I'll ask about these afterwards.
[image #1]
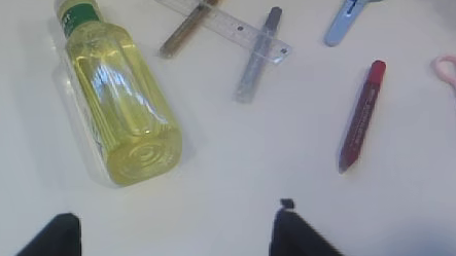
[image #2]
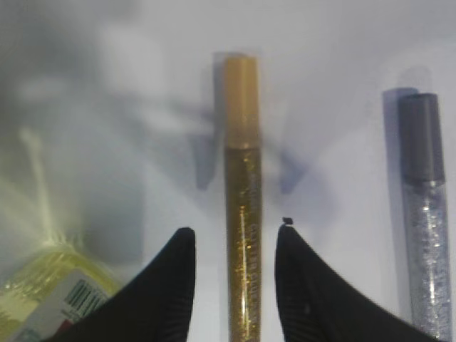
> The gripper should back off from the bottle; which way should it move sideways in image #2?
right
